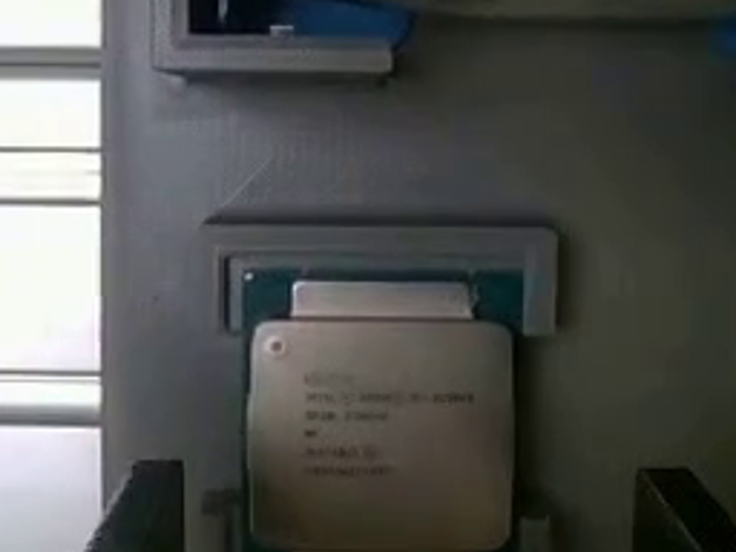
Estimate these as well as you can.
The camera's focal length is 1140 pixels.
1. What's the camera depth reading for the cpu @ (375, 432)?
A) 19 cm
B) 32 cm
A
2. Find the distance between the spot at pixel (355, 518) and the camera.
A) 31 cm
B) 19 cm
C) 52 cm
B
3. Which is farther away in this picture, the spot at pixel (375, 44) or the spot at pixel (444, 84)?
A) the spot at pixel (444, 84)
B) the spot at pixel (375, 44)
A
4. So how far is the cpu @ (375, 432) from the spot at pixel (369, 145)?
5 cm
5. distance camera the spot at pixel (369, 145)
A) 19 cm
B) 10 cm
A
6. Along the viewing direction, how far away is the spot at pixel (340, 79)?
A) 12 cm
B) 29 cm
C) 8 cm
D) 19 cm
D
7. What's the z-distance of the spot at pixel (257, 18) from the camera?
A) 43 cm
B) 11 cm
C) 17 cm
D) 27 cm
C
